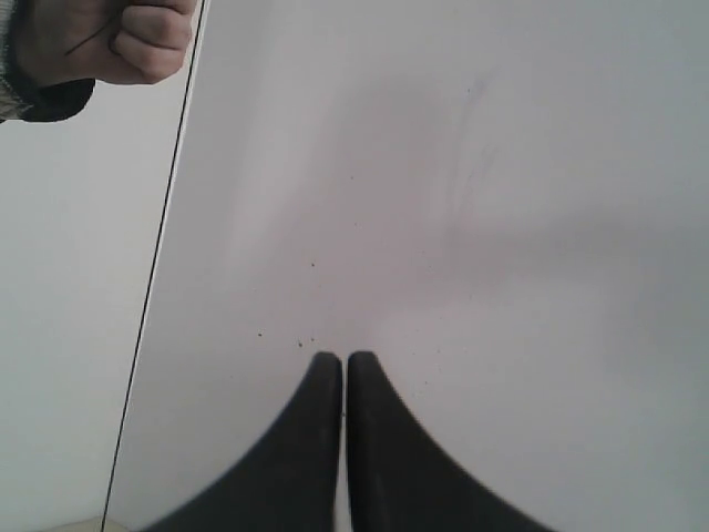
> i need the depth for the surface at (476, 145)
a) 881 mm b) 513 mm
a
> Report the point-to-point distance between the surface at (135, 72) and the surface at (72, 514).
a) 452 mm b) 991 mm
b
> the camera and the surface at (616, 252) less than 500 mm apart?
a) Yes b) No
b
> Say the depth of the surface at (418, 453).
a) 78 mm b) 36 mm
a
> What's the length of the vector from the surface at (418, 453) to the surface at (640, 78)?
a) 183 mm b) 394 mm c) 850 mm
c
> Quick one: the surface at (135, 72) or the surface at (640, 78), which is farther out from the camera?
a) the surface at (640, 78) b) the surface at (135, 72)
a
